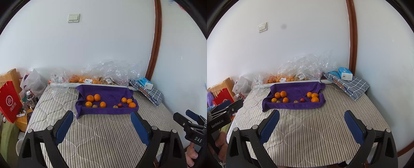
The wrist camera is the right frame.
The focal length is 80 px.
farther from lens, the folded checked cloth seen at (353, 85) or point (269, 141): The folded checked cloth seen at (353, 85)
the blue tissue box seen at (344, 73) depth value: 20.8 in
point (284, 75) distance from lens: 25.4 in
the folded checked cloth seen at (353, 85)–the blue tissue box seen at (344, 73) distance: 4.0 in
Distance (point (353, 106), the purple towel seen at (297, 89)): 14.2 in
